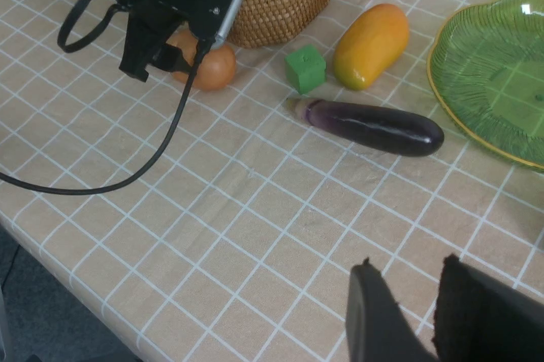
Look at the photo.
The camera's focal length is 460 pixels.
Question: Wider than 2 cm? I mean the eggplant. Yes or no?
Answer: yes

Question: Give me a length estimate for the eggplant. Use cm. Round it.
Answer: That's around 17 cm.

